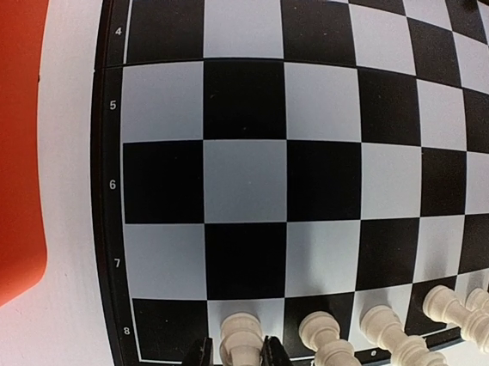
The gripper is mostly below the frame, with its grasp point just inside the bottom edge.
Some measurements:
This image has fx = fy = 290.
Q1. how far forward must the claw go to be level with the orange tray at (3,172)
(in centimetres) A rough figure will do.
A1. 3

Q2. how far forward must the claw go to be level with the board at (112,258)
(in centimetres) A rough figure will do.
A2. 3

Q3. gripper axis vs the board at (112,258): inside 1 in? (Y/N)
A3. N

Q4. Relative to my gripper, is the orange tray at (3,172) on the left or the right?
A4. left

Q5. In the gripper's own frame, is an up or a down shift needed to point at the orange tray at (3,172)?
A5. up

